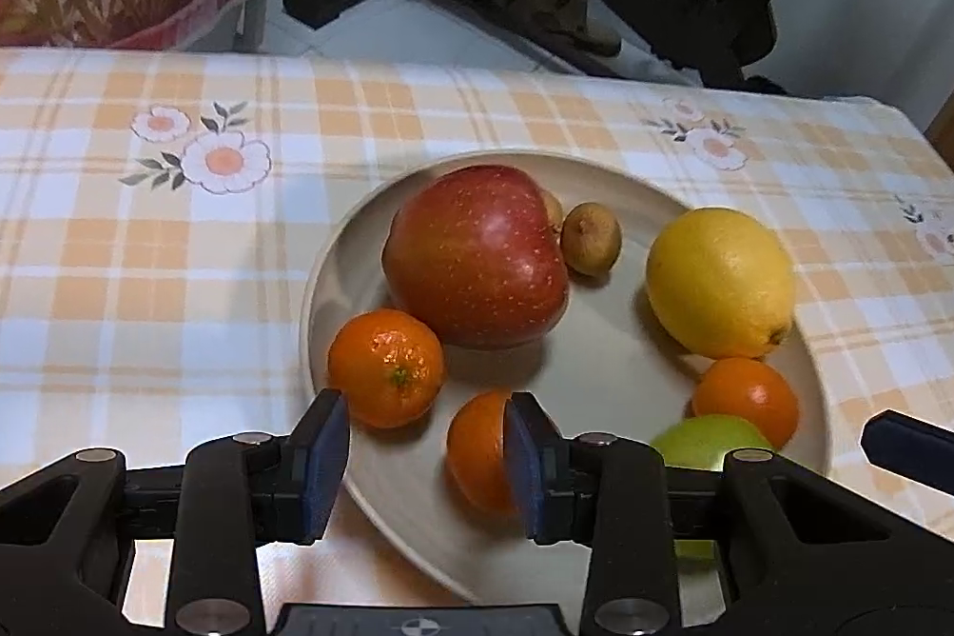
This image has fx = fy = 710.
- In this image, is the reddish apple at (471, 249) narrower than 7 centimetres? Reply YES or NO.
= YES.
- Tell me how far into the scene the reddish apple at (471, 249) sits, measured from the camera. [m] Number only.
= 0.216
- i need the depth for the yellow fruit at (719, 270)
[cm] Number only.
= 23.9
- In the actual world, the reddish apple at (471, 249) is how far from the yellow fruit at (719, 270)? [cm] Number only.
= 9.5
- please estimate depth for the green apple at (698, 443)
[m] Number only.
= 0.196
